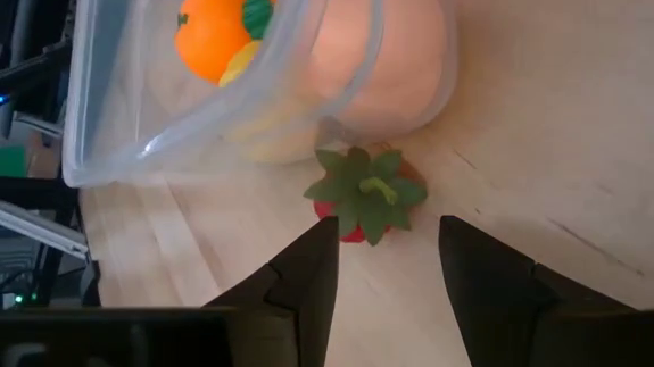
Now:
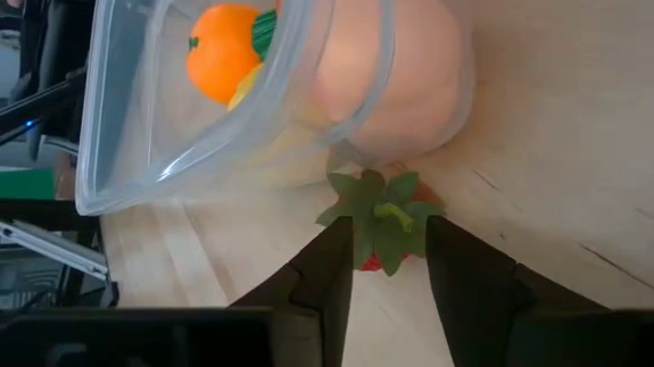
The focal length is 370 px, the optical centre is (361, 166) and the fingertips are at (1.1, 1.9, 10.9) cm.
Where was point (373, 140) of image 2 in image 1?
[359, 118]
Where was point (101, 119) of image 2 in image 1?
[88, 94]
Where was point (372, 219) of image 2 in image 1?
[357, 194]
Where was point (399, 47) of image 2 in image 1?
[388, 30]
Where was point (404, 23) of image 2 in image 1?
[393, 7]
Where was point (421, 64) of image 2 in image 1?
[407, 46]
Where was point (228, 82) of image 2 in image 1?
[218, 60]
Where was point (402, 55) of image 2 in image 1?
[390, 37]
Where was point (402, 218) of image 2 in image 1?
[386, 191]
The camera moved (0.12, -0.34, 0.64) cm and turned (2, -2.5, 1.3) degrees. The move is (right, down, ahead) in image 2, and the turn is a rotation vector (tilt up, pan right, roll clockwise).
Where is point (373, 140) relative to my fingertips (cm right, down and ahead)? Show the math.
Match in image 1: (359, 118)
Lens distortion: small
With the camera's turn undone = (359, 118) rotated by (-2, 2.5, -1.3) degrees = (374, 131)
Disparity in y = 131 − 140 = -9 px, too small to triangulate
Depth ≈ 11.4 cm
Right of the camera = (x − centre x) × depth / focal length = (373 − 361) × 11.4 / 370 = 0.4 cm
Down from the camera = (y − centre y) × depth / focal length = (140 − 166) × 11.4 / 370 = -0.8 cm
From the fingertips = (right, down, depth) − fingertips = (0.4, -0.8, 11.4) − (1.1, 1.9, 10.9) = (-0.7, -2.7, 0.5) cm
If I closed now, would that point be between the fingertips? no
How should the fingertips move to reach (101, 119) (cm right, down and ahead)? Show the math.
Match in image 1: (88, 94)
Lens distortion: small
With the camera's turn undone = (88, 94) rotated by (-2, 2.5, -1.3) degrees = (112, 115)
Disparity in x = 112 − 101 = 11 px
Pixels from centre = 112 − 361 = -249 px
Depth = (focal length × move right − pixels from centre × move ahead) / disparity = (370 × 0.12 − (-249) × 0.64) / 11 = (44.4 − (-159.36)) / 11 = 203.76 / 11 = 18.5 cm
Right of the camera = (x − centre x) × depth / focal length = (101 − 361) × 18.5 / 370 = -13.0 cm
Down from the camera = (y − centre y) × depth / focal length = (119 − 166) × 18.5 / 370 = -2.4 cm
From the fingertips = (right, down, depth) − fingertips = (-13.0, -2.4, 18.5) − (1.1, 1.9, 10.9) = (-14.1, -4.3, 7.6) cm
If I closed now, would that point be between the fingertips? no
